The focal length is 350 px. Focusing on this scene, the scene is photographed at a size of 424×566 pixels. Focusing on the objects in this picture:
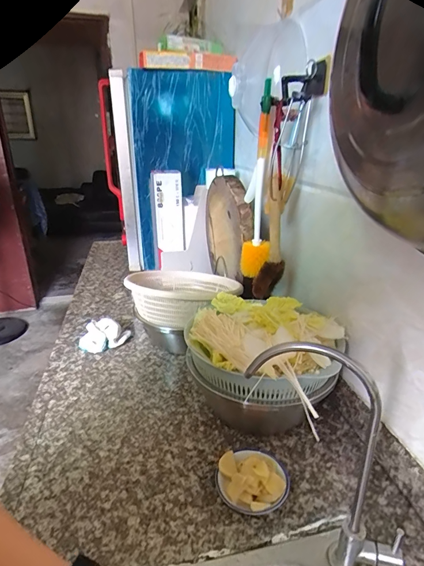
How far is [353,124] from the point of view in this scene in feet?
1.133

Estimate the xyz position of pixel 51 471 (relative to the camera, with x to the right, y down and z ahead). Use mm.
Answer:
(-230, 271, 502)

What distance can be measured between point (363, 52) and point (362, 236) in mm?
311

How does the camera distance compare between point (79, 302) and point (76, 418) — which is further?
point (79, 302)

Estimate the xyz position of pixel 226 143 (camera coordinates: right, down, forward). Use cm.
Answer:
(4.6, -45.2, 113.9)

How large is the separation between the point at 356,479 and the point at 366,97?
485 mm

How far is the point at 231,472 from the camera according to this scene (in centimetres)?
47.1

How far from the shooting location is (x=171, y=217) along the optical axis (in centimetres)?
107.2

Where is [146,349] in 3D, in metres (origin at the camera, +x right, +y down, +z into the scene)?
(-0.148, 0.151, 0.794)

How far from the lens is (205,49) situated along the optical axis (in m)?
1.041

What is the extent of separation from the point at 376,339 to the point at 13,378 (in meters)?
1.880

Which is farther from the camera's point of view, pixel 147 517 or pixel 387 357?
pixel 387 357

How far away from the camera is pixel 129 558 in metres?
0.402

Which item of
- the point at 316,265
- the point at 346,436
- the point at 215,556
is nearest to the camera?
the point at 215,556

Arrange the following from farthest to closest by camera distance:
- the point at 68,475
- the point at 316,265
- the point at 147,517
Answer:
the point at 316,265 > the point at 68,475 > the point at 147,517

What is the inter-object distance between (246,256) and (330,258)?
16.3 centimetres

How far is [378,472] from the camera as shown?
506 millimetres

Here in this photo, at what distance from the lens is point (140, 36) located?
2.176 meters

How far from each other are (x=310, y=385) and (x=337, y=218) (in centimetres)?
29.2

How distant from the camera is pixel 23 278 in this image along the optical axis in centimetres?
243.9

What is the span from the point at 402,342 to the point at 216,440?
313 millimetres

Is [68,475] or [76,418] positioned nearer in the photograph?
[68,475]

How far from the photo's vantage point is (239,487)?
0.446m
